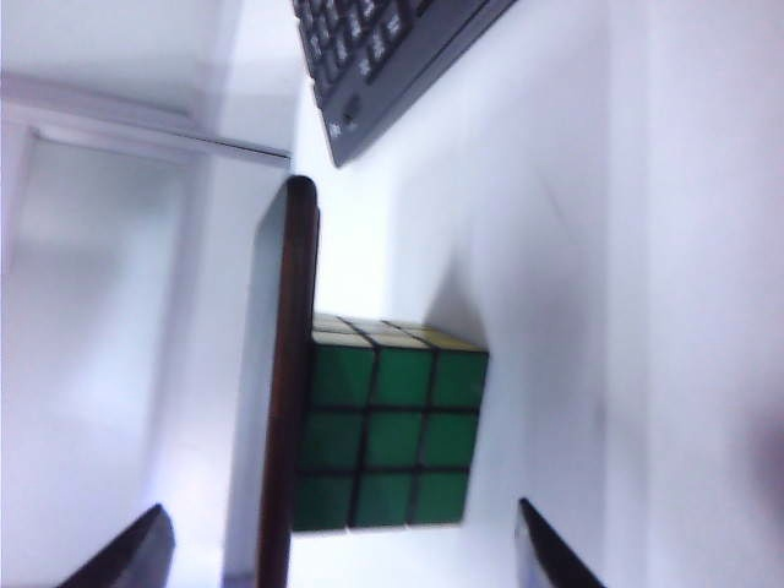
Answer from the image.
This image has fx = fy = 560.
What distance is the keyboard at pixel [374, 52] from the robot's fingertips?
21.8 cm
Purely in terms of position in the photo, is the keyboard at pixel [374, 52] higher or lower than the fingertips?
higher
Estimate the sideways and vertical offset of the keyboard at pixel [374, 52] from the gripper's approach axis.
0.7 cm left, 4.2 cm up
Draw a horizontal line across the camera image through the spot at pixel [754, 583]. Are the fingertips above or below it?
above
